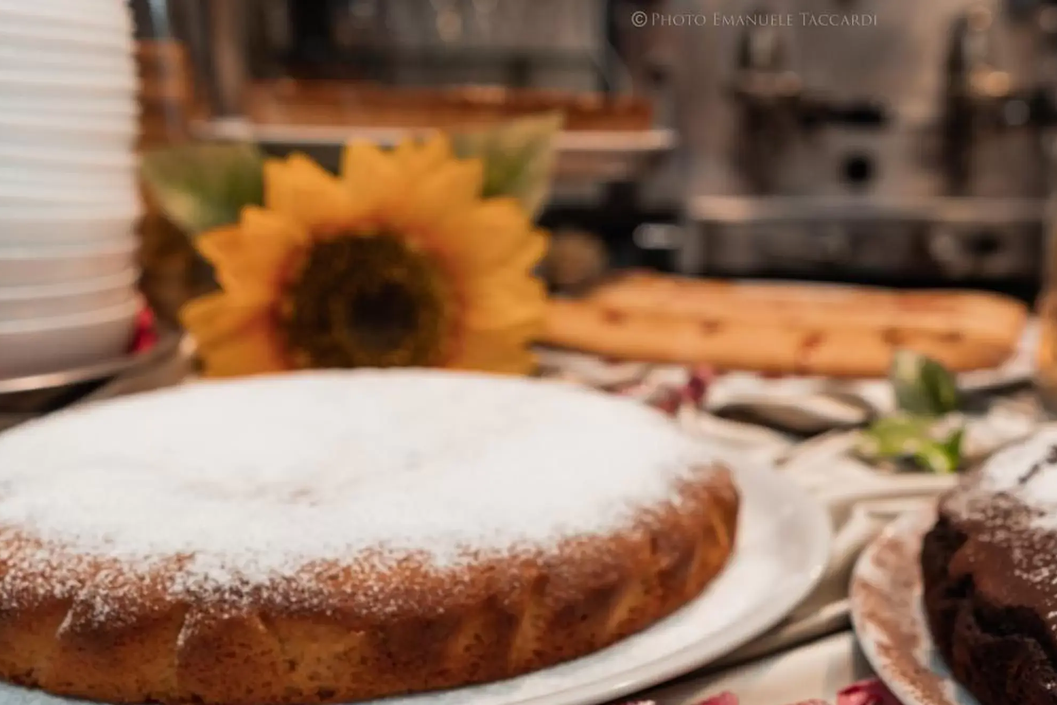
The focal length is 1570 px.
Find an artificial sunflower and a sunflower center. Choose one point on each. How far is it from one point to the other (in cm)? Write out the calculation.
Artificial sunflower: pixel (372, 268), depth ≈ 58.4 cm
Sunflower center: pixel (365, 306), depth ≈ 59.7 cm
Gap across the image ≈ 1.4 cm
Depth gap = 59.7 - 58.4 = 1.3 cm
Total distance = √(gap across the image² + depth gap²) = √(1.4² + 1.3²) = 1.9 cm
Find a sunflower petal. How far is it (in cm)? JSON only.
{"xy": [254, 253], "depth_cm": 56.3}
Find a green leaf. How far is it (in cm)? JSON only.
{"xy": [204, 183], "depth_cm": 59.7}
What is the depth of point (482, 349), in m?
0.607
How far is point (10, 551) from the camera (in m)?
0.404
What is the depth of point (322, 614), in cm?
39.4
